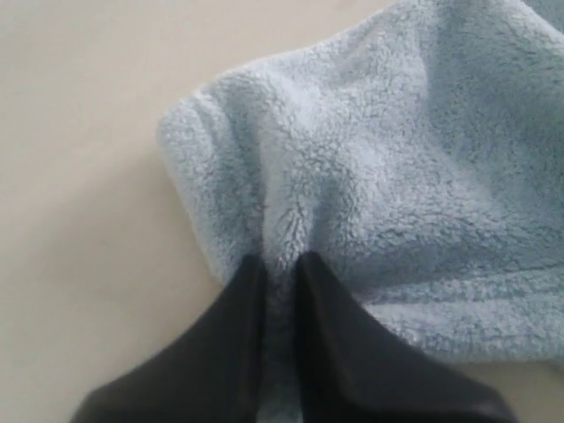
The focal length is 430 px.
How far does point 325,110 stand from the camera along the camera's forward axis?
0.451 ft

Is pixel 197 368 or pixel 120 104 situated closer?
pixel 197 368

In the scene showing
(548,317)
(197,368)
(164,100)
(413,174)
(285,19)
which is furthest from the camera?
(285,19)

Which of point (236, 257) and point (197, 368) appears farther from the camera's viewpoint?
point (236, 257)

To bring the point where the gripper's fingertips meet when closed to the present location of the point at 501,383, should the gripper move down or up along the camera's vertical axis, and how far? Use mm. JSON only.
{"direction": "down", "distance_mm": 18}

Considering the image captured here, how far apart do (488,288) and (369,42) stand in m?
0.091

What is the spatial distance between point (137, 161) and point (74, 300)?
0.046 metres

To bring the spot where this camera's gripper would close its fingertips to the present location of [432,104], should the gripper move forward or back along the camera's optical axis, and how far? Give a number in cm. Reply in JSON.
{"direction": "forward", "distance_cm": 2.7}

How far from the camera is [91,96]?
0.152 m

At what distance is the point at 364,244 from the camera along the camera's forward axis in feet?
0.383

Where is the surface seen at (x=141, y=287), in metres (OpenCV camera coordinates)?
(-0.038, 0.026, 0.119)

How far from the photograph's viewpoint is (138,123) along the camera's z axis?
14.7cm

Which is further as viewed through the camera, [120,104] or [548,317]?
[120,104]

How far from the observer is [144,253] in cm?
12.4

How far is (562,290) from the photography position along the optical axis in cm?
11.5

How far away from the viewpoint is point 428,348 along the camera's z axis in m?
0.107

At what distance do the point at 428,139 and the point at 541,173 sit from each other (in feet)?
0.112

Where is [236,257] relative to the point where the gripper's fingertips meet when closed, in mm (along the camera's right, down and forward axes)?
(-14, -14, 0)

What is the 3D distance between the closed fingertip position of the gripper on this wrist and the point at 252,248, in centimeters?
1.9

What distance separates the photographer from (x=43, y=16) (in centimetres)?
17.4

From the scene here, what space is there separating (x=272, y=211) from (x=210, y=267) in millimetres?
24

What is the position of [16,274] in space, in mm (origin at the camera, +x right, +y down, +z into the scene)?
(-72, 23, 120)

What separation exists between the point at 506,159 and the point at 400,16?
6.5 cm

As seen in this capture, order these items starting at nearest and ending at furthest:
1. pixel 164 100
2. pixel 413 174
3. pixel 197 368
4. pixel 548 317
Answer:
pixel 197 368
pixel 548 317
pixel 413 174
pixel 164 100

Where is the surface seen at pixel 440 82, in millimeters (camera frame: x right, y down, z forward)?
(55, -38, 151)

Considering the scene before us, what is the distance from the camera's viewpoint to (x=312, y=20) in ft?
0.574
